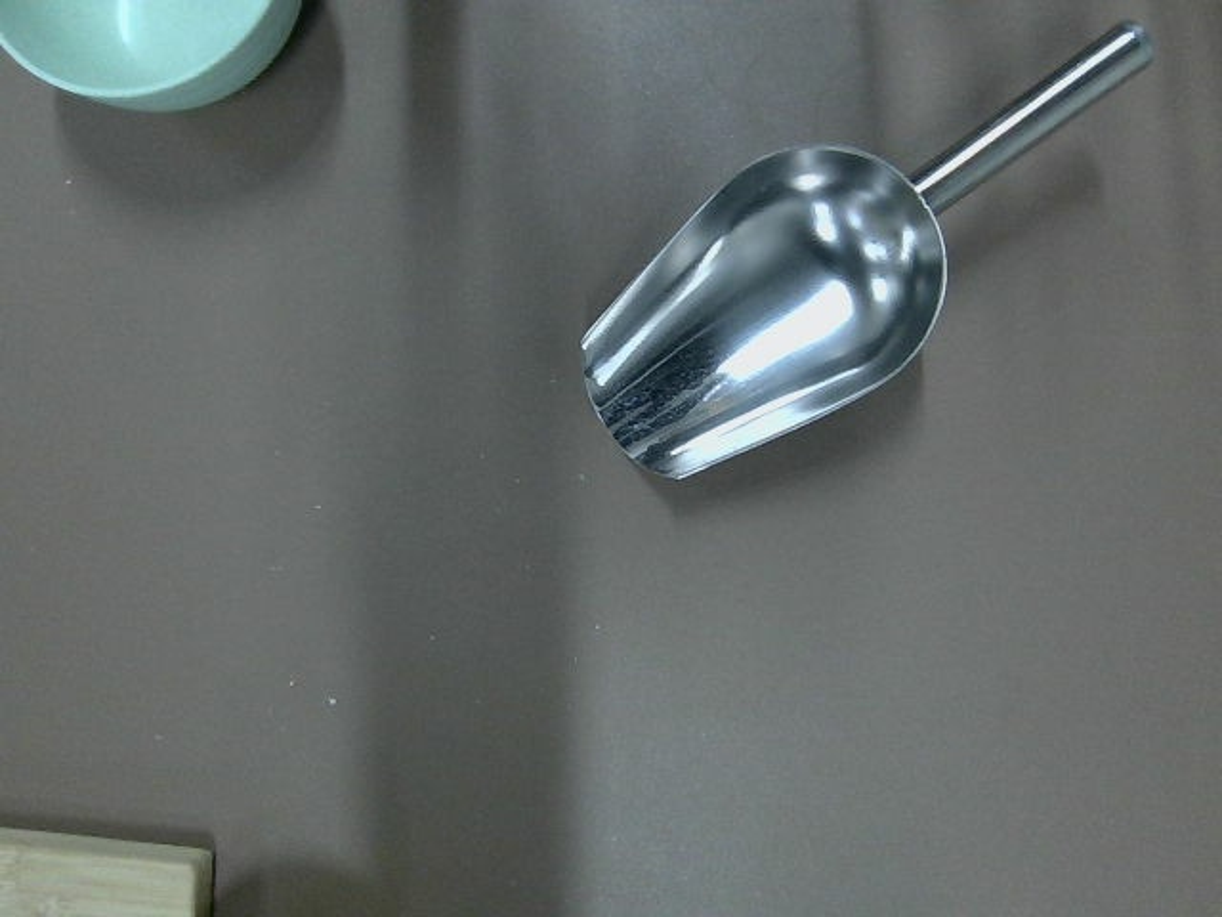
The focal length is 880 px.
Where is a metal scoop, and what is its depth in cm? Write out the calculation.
Location: (795, 295)
Edge pixels: (833, 147), (927, 335)
Size in the image = √((927 − 833)² + (335 − 147)²) = 210 px
True size ≈ 7.8 cm
Distance = focal length × true size / size in the image = 880 × 7.8 / 210 = 32.7 cm
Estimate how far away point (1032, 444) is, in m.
0.36
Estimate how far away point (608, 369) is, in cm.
35.5
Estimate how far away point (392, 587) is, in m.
0.38
